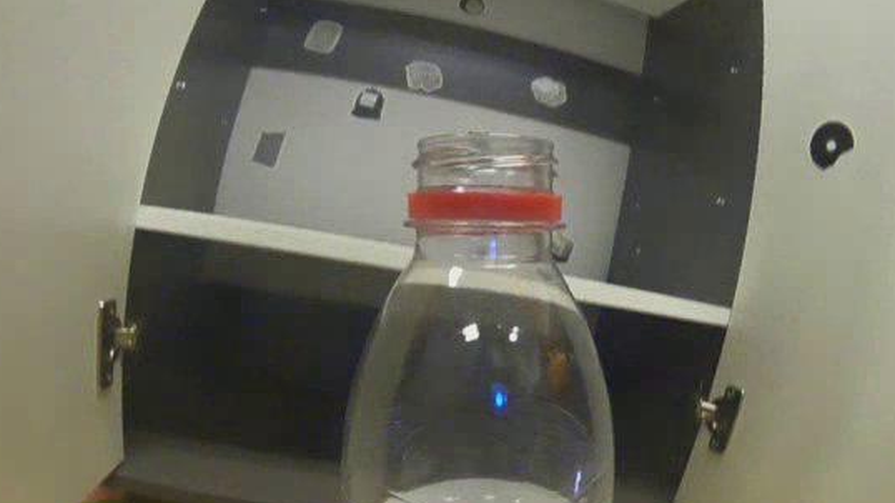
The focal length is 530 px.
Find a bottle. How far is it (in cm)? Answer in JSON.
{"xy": [476, 455], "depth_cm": 8.9}
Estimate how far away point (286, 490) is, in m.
0.421
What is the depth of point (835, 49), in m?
0.303
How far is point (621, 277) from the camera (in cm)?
63.8
